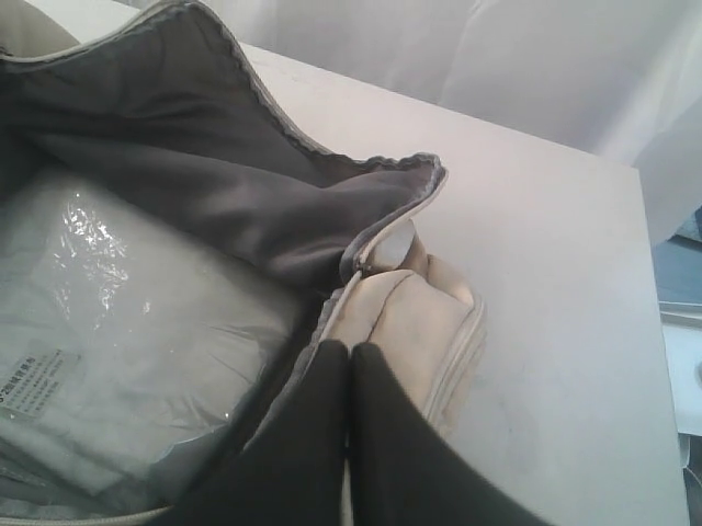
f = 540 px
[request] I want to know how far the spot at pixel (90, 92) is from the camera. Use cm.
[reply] 39.3 cm
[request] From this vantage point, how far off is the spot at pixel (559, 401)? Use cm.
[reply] 47.3 cm
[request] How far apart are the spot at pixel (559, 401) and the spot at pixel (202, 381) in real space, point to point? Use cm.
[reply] 30.6 cm
